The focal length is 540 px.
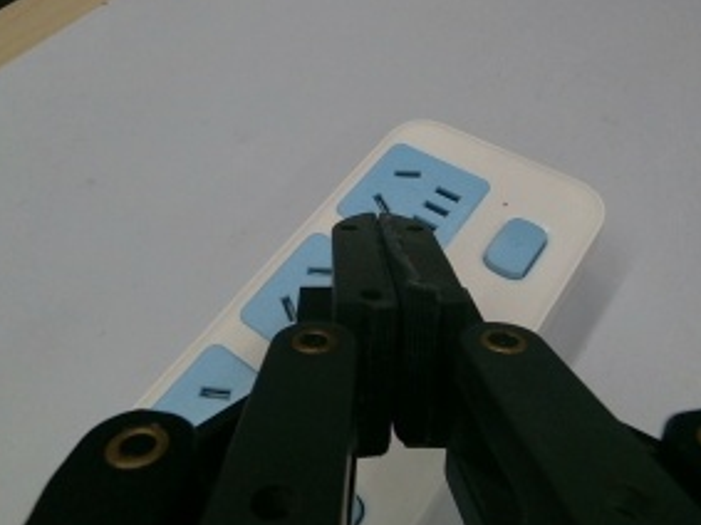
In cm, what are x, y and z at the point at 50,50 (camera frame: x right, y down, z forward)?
(-15.4, -10.9, 26.8)

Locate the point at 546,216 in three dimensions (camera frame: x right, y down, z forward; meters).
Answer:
(0.055, -0.013, 0.152)

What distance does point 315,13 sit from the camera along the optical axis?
0.26 m

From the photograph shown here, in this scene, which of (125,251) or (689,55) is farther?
(689,55)

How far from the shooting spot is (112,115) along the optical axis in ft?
0.78

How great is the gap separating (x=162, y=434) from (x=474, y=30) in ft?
0.74

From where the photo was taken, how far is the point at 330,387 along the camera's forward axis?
65mm

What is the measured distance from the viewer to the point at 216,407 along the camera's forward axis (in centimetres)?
12.9

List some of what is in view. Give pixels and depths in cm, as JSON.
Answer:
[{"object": "blue button", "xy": [516, 248], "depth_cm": 14.5}]

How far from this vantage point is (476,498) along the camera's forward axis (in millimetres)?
72

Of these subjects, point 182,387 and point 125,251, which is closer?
point 182,387

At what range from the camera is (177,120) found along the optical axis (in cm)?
23.0

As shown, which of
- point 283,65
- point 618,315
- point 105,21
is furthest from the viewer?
point 105,21

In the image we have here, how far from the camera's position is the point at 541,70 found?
218 millimetres

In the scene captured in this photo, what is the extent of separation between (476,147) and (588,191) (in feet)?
0.12

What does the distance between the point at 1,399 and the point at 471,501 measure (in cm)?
15.8

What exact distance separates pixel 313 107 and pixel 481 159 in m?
0.09

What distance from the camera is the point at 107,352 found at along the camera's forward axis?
0.17 metres
